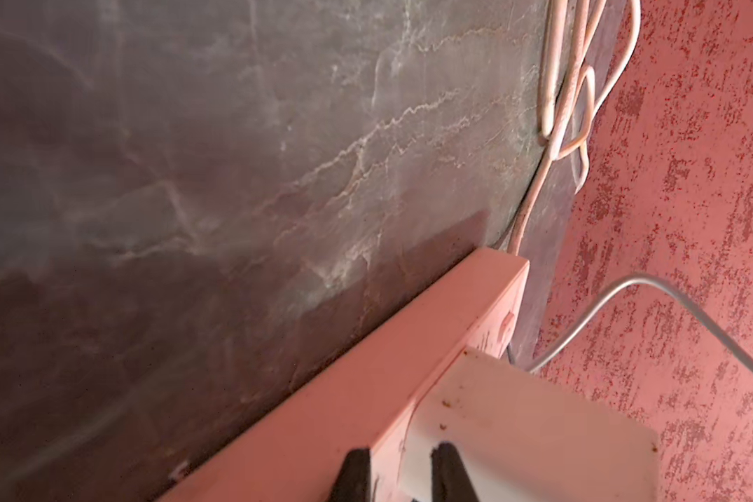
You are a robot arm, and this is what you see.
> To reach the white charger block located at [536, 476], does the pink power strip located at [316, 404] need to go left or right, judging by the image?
Right
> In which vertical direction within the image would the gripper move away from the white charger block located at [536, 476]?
Up
